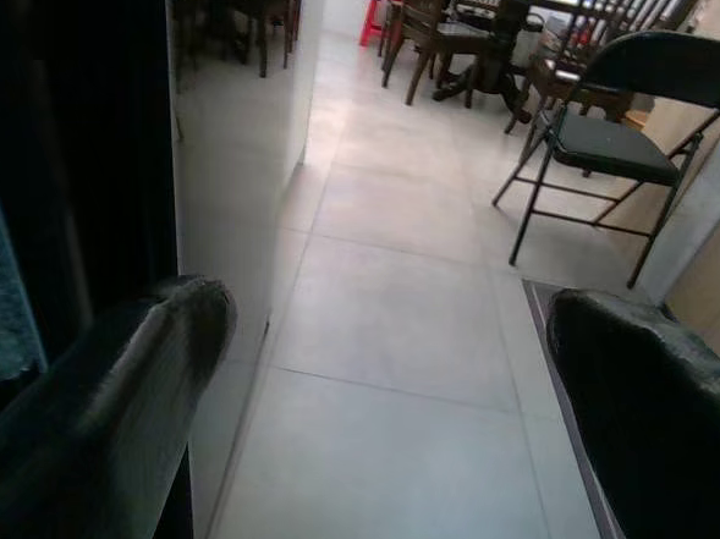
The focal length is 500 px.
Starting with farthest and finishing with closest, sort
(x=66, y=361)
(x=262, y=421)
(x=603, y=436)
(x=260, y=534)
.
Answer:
(x=262, y=421)
(x=260, y=534)
(x=603, y=436)
(x=66, y=361)

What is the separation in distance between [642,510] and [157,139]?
272mm

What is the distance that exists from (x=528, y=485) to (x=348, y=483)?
357mm

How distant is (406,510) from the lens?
0.873 meters

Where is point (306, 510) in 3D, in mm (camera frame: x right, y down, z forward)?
(-95, 416, 842)

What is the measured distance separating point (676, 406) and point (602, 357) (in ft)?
0.054

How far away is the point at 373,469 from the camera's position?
92.2 cm

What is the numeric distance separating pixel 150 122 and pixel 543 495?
0.977 meters

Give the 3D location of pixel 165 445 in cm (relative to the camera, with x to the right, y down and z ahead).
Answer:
(-3.0, 2.7, 7.5)

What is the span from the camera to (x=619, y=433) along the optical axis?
80 mm

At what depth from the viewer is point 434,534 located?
85.0cm

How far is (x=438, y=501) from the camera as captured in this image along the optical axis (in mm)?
896

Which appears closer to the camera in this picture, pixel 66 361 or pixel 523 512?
pixel 66 361

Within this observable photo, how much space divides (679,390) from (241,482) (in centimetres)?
90.6

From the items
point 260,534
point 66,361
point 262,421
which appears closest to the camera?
point 66,361

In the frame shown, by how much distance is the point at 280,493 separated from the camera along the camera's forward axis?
857 mm

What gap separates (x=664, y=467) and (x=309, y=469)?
0.906 meters

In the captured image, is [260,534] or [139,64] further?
[260,534]

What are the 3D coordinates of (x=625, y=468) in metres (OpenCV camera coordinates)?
(0.042, 0.032, 0.079)

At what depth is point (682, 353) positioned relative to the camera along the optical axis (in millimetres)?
70

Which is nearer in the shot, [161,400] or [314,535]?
[161,400]

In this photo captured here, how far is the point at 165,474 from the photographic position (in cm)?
7.7

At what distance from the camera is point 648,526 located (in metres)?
0.074
